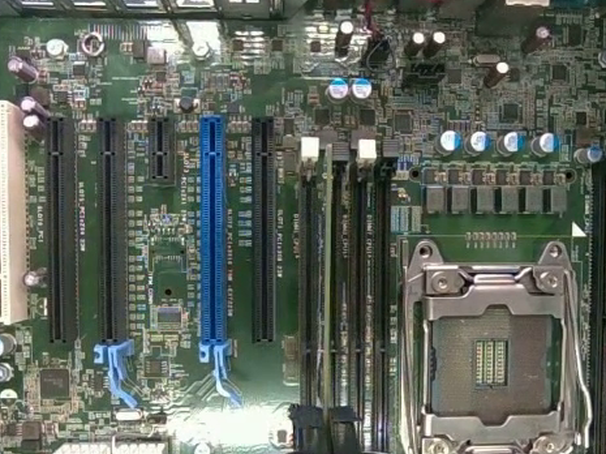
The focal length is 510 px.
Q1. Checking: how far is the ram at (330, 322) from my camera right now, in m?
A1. 0.212 metres

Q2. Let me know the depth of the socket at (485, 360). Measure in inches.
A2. 8.4 inches

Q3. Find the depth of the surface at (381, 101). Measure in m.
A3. 0.219 metres

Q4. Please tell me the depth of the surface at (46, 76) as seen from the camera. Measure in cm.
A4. 21.4 centimetres

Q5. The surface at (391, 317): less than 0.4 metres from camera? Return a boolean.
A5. true

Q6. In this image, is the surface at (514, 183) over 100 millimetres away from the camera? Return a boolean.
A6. true

